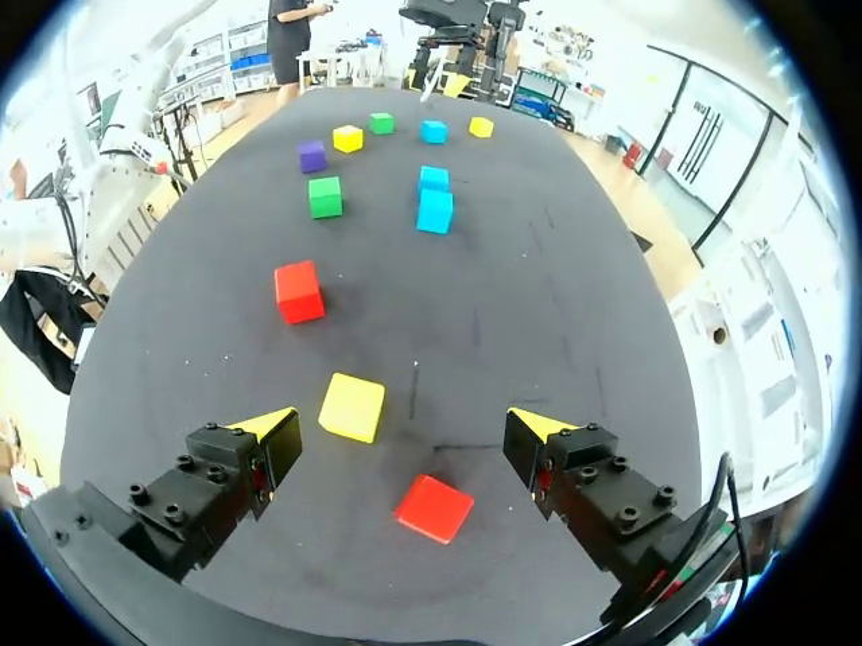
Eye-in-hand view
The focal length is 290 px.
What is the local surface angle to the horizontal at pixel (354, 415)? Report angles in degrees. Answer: About 1°.
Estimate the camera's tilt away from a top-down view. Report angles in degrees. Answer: About 32°.
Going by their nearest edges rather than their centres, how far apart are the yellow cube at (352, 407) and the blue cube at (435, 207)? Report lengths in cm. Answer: About 16.3 cm.
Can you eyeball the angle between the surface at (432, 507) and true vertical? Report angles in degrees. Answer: About 88°.
